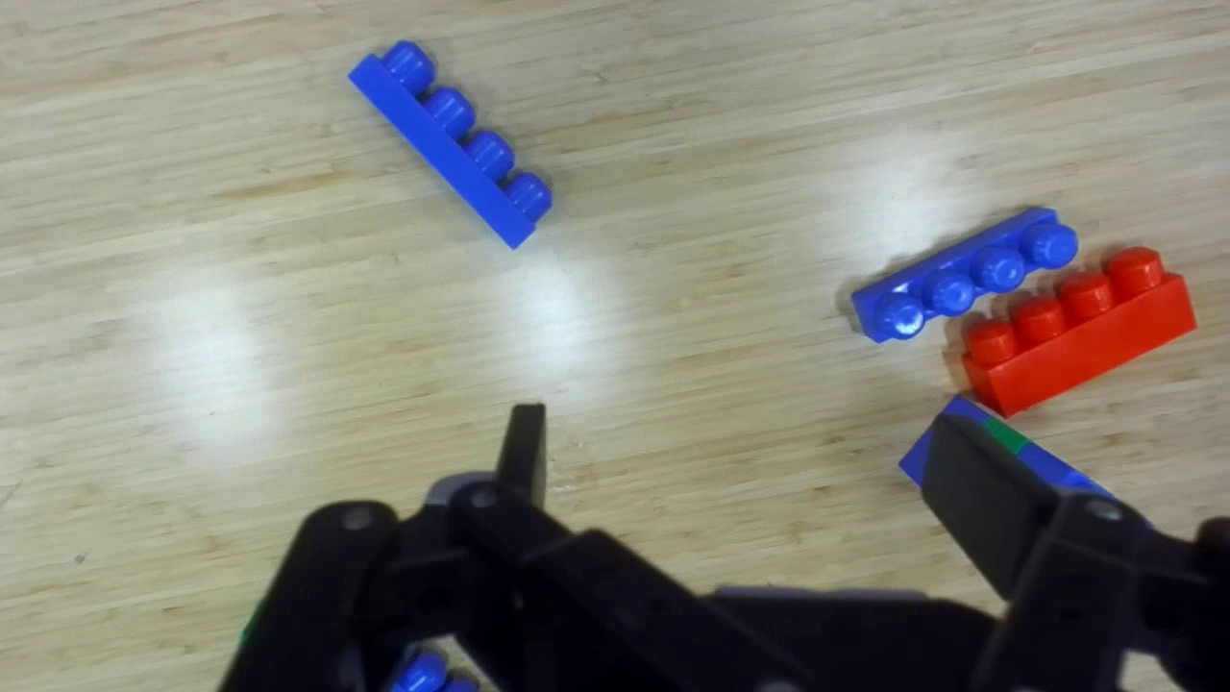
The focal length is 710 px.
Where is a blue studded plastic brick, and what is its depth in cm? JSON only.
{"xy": [429, 116], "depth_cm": 38.2}
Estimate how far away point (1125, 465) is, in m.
0.508
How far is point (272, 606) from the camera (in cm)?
8.9
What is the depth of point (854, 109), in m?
0.425
